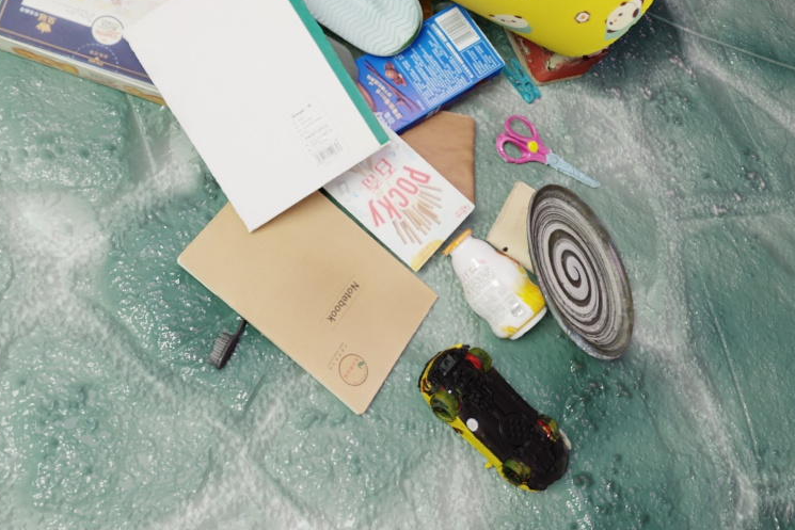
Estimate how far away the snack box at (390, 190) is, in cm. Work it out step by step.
Opposite edges: (355, 165), (442, 244)
Physical span parallel to the image plane ≈ 11.2 cm
Span in pixels = √((442 - 355)² + (244 - 165)²) = 118 px
Focal length ≈ 980 px
Distance = focal length × physical span / span in pixels = 980 × 11.2 / 118 = 93.0 cm
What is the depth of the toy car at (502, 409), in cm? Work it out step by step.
Opposite edges: (433, 356), (556, 481)
Physical span parallel to the image plane ≈ 15.7 cm
Span in pixels = √((556 - 433)² + (481 - 356)²) = 175 px
Distance = focal length × physical span / span in pixels = 980 × 15.7 / 175 = 87.9 cm
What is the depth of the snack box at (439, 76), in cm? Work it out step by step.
Opposite edges: (373, 108), (490, 41)
Physical span parallel to the image plane ≈ 13.6 cm
Span in pixels = √((490 - 373)² + (108 - 41)²) = 135 px
Distance = focal length × physical span / span in pixels = 980 × 13.6 / 135 = 98.7 cm
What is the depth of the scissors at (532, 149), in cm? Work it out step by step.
Opposite edges: (512, 115), (592, 187)
Physical span parallel to the image plane ≈ 11.7 cm
Span in pixels = √((592 - 512)² + (187 - 115)²) = 108 px
Distance = focal length × physical span / span in pixels = 980 × 11.7 / 108 = 106.2 cm
